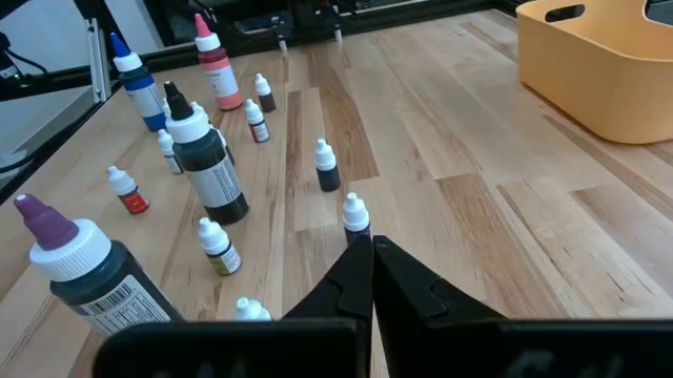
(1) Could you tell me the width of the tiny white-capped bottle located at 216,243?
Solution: 17 millimetres
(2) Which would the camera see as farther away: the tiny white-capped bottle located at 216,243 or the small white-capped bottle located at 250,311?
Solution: the tiny white-capped bottle
